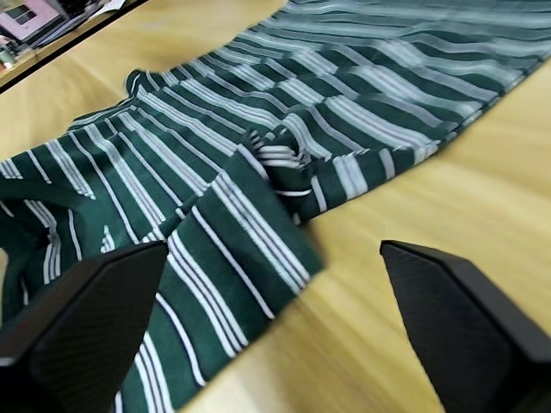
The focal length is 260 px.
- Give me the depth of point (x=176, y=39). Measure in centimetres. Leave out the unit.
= 43.6
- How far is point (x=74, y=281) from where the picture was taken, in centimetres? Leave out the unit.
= 6.2
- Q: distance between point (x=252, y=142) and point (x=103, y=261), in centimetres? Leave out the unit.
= 11.2
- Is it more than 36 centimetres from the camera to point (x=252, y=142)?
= no
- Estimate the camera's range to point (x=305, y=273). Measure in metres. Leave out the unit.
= 0.125
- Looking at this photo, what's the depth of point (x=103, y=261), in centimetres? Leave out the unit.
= 6.9
